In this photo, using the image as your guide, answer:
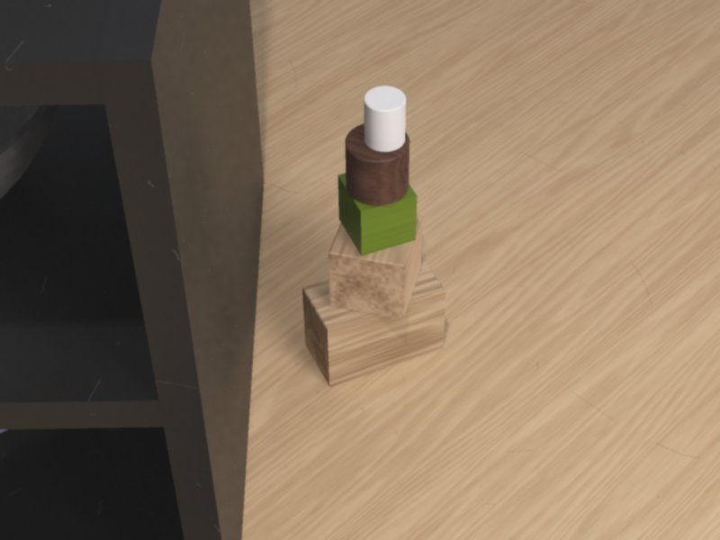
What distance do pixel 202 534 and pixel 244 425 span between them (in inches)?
4.51

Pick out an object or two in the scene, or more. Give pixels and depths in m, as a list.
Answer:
- cylinder (384, 119): 0.571 m

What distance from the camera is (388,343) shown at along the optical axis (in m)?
0.661

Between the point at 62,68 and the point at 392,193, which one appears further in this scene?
the point at 392,193

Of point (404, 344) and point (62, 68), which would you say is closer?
point (62, 68)

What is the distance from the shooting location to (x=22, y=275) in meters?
0.500

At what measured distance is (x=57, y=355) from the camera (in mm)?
471

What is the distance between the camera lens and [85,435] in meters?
0.626

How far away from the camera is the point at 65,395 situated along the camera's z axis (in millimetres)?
457

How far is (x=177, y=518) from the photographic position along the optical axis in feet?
1.940

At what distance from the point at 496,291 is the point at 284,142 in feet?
0.577

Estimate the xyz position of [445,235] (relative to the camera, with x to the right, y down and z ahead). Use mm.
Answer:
(48, -20, 744)

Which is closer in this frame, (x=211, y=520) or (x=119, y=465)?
(x=211, y=520)

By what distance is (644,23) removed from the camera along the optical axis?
2.924ft

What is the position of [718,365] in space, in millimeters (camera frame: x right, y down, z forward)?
(184, 49, 672)

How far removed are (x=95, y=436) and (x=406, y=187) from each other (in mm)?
189

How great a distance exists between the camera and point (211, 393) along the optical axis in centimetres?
48.5

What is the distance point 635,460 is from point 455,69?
32.4 centimetres
